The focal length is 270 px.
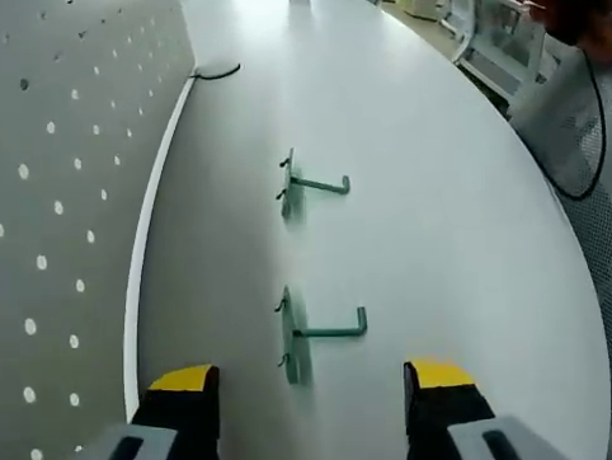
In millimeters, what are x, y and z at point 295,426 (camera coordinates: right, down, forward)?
(-5, 93, 103)

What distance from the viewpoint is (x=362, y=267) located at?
14.5 centimetres

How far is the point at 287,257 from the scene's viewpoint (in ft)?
0.489

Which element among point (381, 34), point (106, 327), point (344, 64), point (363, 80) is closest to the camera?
point (106, 327)

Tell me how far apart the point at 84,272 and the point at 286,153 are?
0.152m

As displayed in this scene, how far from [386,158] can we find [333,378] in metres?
0.151

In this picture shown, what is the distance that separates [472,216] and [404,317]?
0.091 m

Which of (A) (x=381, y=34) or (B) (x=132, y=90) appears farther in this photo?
(A) (x=381, y=34)

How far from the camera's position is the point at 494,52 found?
0.907m

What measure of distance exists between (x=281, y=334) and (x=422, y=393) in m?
0.075

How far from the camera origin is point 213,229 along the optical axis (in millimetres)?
159

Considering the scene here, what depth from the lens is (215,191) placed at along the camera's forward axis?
174 mm

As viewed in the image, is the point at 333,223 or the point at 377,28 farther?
the point at 377,28

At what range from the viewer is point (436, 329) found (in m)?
0.126

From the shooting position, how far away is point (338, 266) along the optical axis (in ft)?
0.479

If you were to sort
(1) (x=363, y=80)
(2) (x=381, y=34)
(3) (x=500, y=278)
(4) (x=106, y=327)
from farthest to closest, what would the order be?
(2) (x=381, y=34), (1) (x=363, y=80), (3) (x=500, y=278), (4) (x=106, y=327)

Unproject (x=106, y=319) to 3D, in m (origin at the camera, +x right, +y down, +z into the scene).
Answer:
(-0.101, 0.044, 0.102)

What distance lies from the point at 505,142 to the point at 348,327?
0.242 m

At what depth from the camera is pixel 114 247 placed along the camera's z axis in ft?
0.400

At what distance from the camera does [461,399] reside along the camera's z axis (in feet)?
0.216

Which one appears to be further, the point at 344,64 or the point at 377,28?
the point at 377,28

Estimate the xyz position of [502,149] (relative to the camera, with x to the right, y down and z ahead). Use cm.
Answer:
(18.9, -8.1, 20.1)

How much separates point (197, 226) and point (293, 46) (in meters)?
0.291
